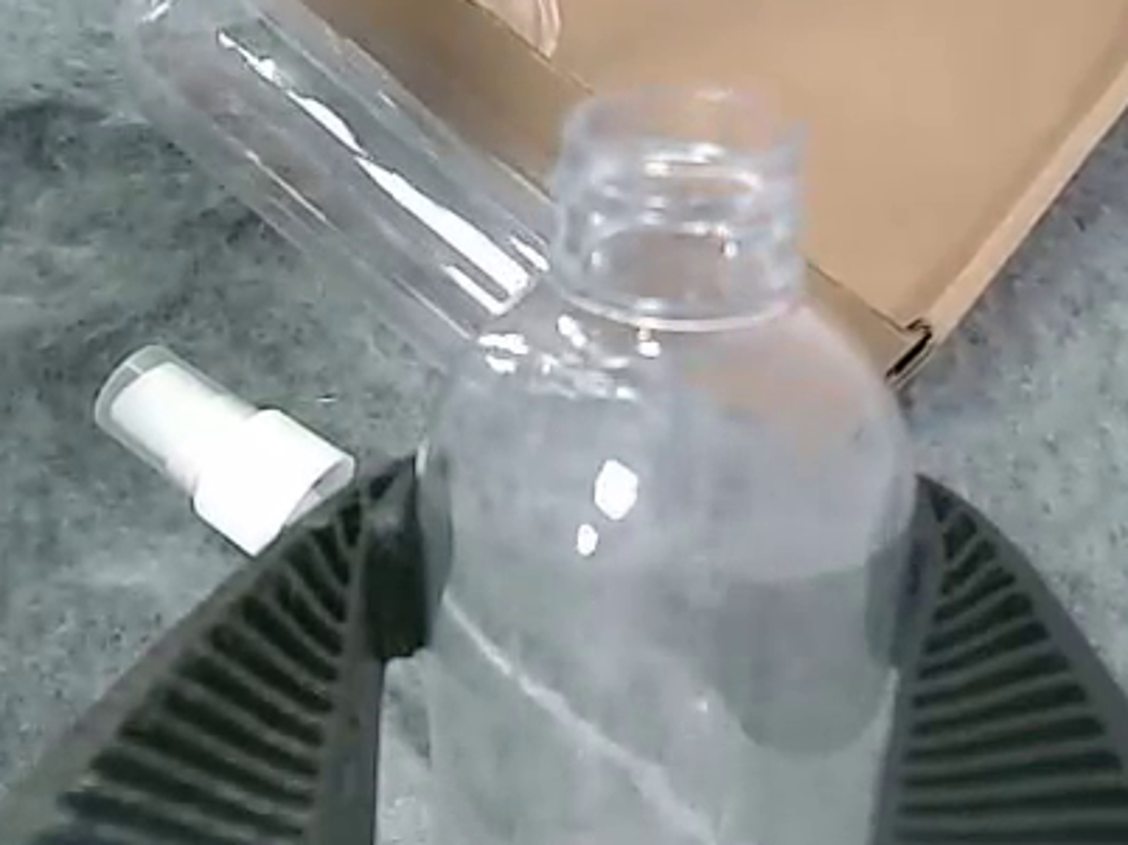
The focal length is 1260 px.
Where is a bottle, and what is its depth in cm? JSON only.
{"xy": [666, 464], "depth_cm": 11.8}
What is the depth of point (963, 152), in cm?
28.6
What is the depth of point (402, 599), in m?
0.121
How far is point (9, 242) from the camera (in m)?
0.240
